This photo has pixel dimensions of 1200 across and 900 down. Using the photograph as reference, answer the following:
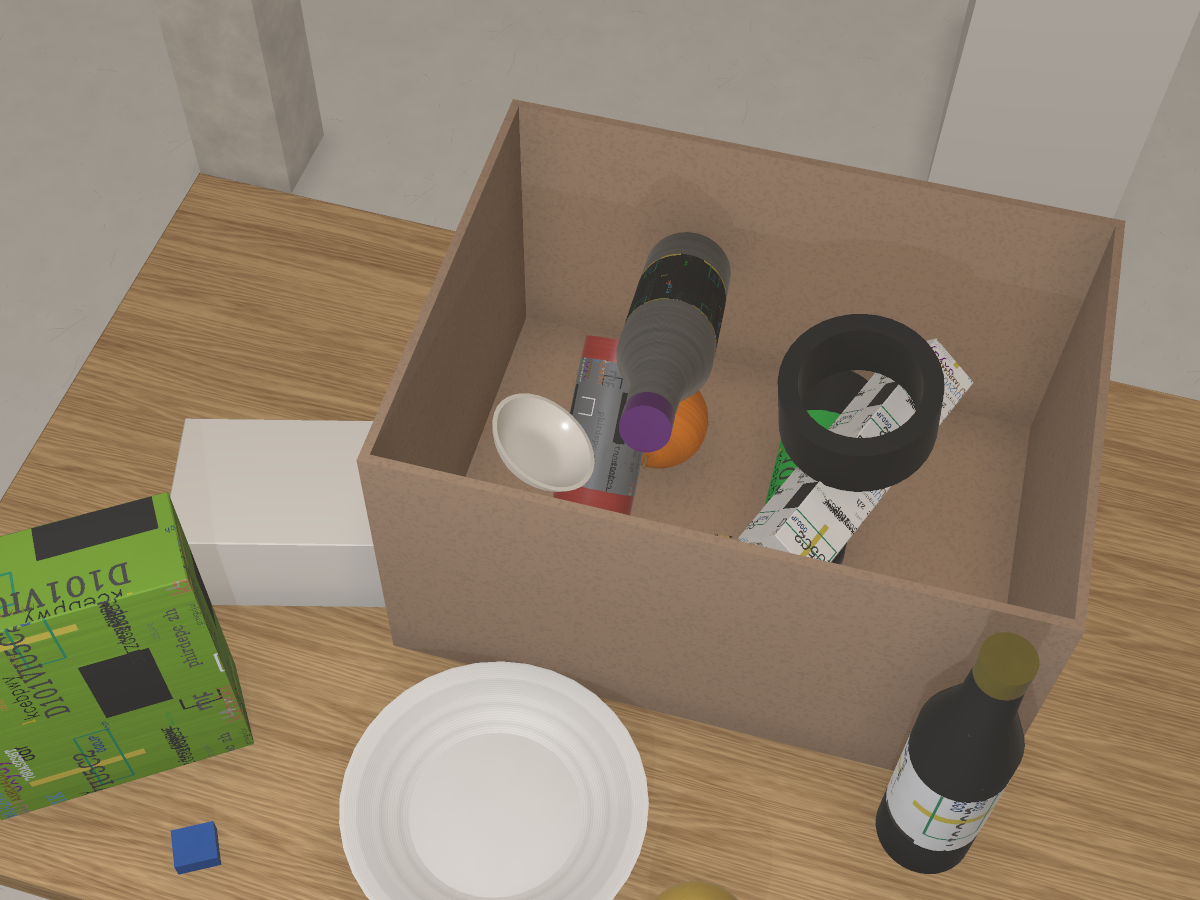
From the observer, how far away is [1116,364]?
2.173 meters

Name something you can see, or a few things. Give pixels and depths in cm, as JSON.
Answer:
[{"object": "plate", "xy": [494, 791], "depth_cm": 97.7}, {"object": "bowl", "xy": [542, 443], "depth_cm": 101.9}]

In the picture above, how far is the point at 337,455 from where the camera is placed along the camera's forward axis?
102.7cm

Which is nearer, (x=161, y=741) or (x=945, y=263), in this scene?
(x=161, y=741)

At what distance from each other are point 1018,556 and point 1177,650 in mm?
122

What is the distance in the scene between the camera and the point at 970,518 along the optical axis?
1.100m

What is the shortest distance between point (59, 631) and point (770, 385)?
0.557 metres

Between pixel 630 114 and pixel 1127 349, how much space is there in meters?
0.837

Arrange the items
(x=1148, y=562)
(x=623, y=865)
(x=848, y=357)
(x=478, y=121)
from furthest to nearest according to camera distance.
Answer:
(x=478, y=121), (x=1148, y=562), (x=848, y=357), (x=623, y=865)

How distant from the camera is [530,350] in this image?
46.44 inches

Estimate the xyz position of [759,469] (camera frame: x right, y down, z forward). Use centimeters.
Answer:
(11.5, 1.4, 112.1)

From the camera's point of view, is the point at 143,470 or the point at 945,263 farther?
the point at 143,470

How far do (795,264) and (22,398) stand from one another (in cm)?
138.8

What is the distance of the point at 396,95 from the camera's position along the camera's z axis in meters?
2.458

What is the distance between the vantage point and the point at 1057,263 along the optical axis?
3.302 ft

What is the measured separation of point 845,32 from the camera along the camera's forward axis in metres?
2.561

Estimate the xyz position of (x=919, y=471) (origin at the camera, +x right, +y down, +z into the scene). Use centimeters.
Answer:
(23.1, 1.6, 112.2)

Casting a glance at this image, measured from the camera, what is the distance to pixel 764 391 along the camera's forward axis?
1161 millimetres
